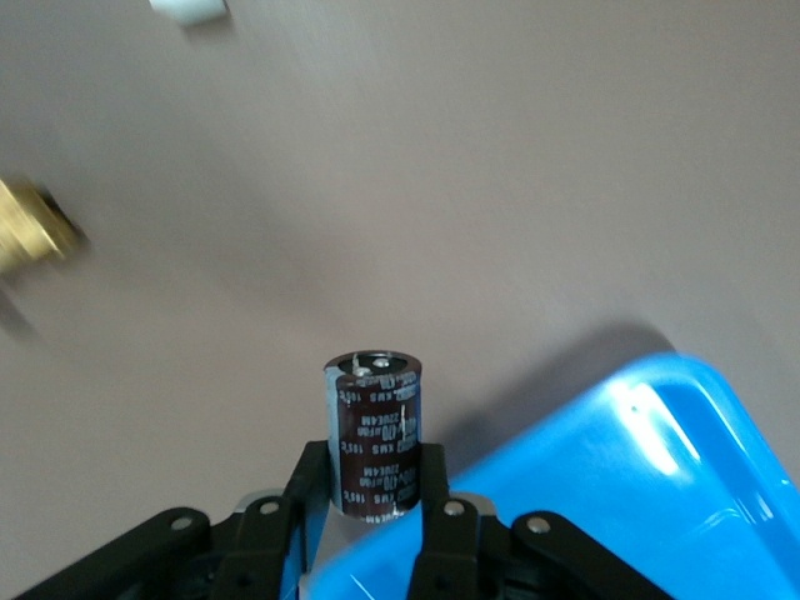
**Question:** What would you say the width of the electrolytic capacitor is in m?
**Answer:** 0.028

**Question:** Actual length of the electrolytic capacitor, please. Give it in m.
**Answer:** 0.053

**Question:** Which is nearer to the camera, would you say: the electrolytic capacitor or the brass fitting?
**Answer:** electrolytic capacitor

